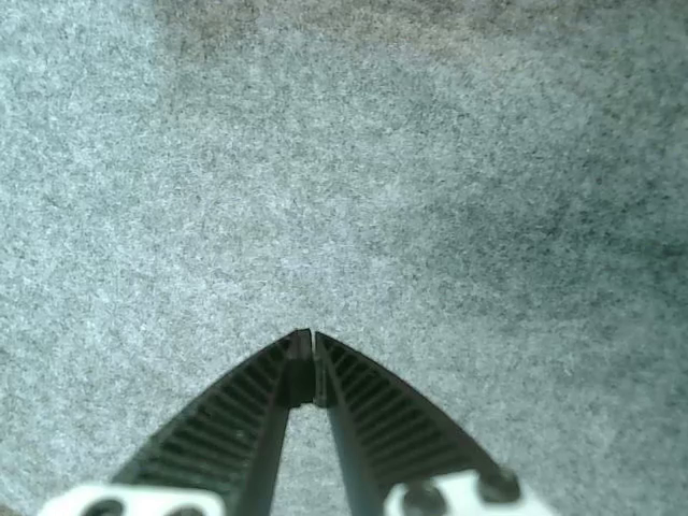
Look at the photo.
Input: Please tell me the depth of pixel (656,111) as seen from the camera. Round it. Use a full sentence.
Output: The distance from the camera to pixel (656,111) is 18 centimetres.
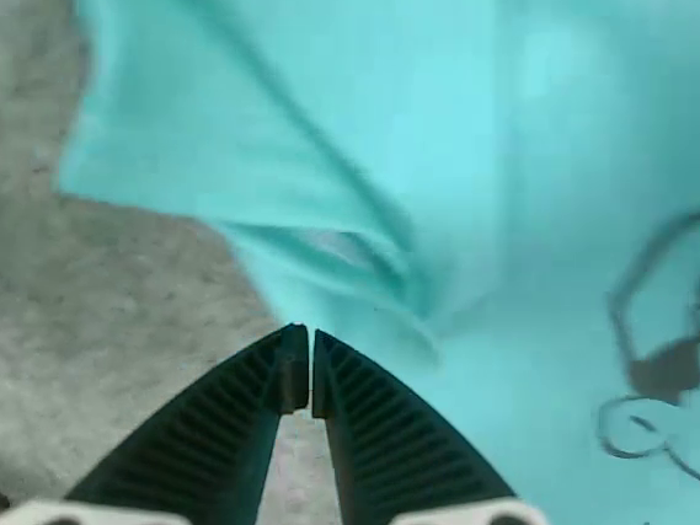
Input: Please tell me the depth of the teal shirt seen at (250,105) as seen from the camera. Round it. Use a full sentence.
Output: The distance from the camera to the teal shirt seen at (250,105) is 13 centimetres.
